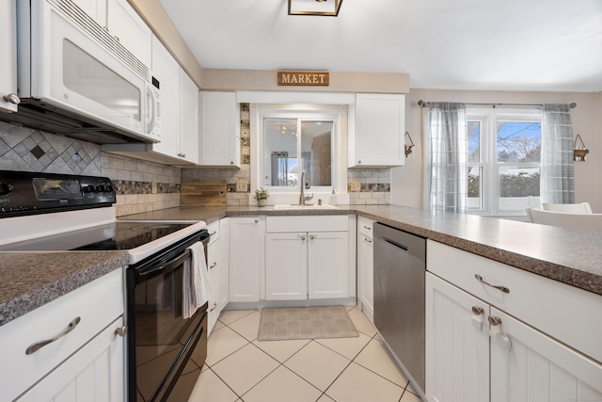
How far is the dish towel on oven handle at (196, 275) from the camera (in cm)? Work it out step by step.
Edges: (194, 243), (194, 313)
Real size: about 33.9 cm
Apparent size = 313 - 243 = 70 px
Focal length: about 240 px
Depth = focal length * real size / apparent size = 240 * 33.9 / 70 = 116.2 cm
